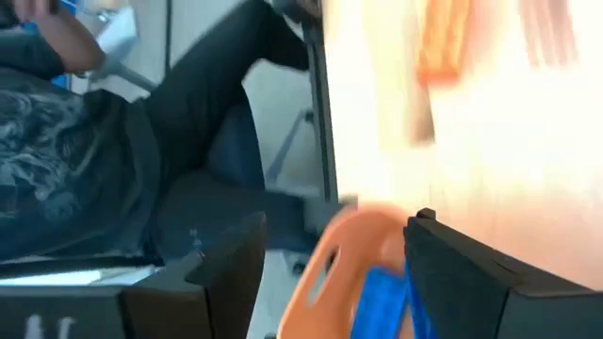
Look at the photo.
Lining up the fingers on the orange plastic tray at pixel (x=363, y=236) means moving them 4 centimetres to the right and 8 centimetres down.
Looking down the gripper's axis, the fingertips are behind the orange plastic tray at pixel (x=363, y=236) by 11 centimetres.
